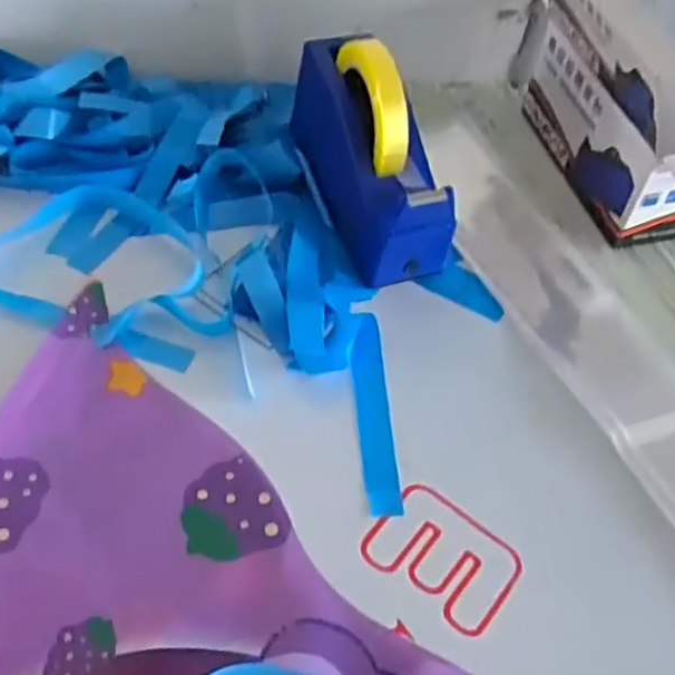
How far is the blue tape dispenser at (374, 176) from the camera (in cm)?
65.3
